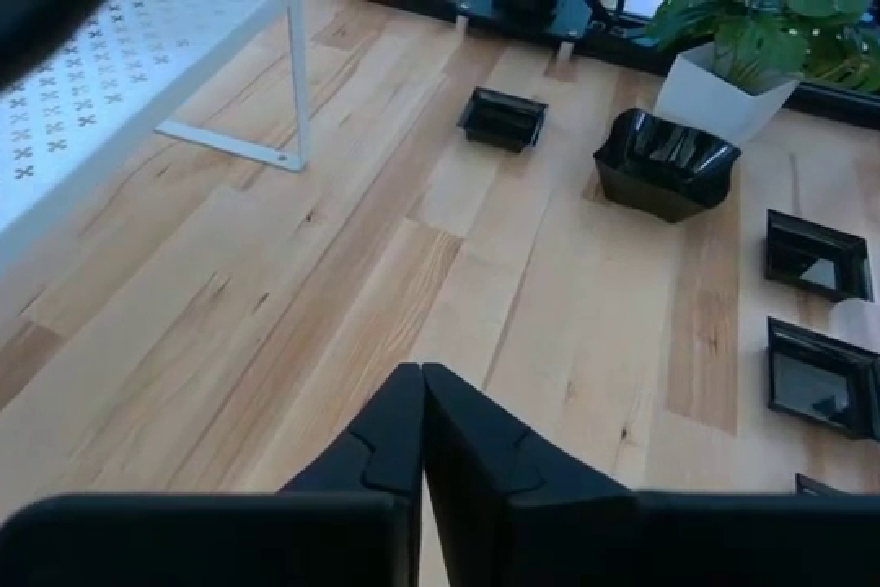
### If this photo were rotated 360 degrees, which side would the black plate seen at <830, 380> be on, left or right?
Right.

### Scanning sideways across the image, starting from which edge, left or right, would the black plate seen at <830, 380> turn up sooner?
Right.

